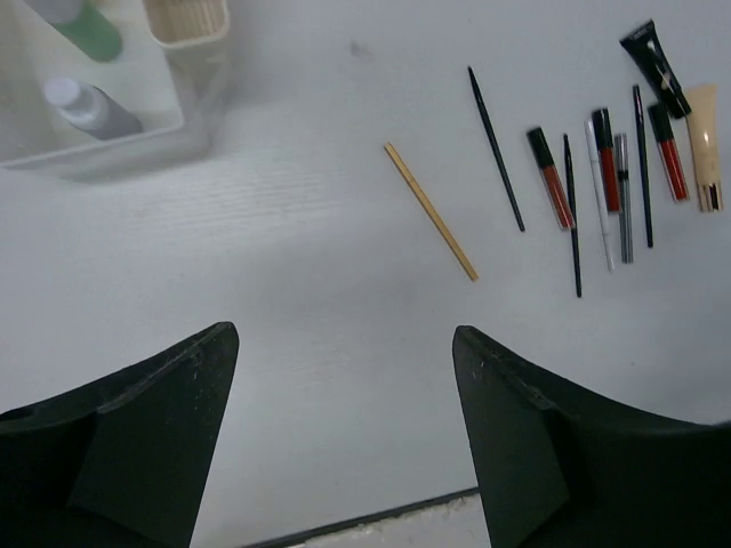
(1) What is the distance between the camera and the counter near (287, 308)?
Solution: 40.4 centimeters
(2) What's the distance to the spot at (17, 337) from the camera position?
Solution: 37.1 centimeters
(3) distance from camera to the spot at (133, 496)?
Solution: 8.3 centimeters
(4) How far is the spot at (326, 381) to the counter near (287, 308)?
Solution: 7.9 centimeters
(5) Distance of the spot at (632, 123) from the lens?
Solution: 43.6 centimeters
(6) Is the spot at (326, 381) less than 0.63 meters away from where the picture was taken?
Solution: Yes
